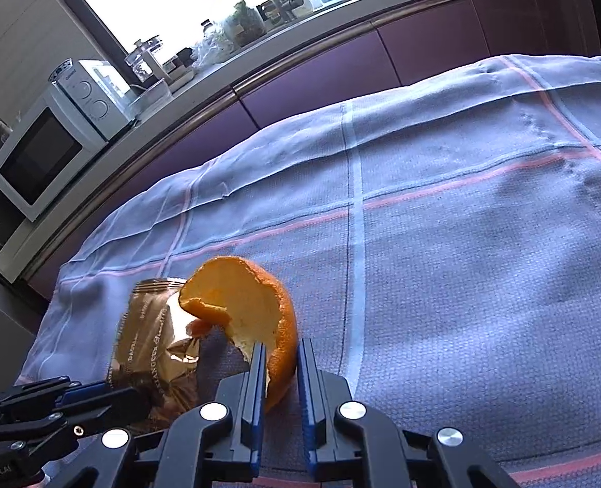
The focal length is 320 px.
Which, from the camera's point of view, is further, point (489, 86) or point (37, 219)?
point (37, 219)

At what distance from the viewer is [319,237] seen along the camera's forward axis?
185 mm

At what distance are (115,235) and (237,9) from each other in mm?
890

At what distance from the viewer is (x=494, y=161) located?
6.13 inches

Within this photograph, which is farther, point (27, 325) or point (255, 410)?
point (27, 325)

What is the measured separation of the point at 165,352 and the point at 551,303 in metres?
0.17

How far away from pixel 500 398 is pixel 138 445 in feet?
0.36

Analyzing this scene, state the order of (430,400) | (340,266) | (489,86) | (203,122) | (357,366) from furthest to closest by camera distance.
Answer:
(203,122) > (489,86) > (340,266) > (357,366) > (430,400)

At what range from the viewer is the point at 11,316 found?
1.770ft

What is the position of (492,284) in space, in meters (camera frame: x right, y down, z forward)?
(0.079, 0.015, 0.113)

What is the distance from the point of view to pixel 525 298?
9.9 centimetres

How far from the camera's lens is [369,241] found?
16.4cm

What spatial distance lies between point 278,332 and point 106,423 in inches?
3.69

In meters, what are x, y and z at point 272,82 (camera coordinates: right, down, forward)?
(-0.050, -0.322, 0.571)

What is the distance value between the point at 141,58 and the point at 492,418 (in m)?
1.14

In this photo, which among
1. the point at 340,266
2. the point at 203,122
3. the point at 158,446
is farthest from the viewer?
the point at 203,122

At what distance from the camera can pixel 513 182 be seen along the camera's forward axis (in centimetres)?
13.9

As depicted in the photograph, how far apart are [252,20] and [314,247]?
1013mm

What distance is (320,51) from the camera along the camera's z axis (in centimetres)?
55.9

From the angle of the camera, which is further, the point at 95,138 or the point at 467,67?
the point at 95,138

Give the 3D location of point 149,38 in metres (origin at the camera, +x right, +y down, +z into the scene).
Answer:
(-0.476, -0.698, 0.803)

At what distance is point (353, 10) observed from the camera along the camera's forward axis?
52.2 cm

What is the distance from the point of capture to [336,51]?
56.7cm
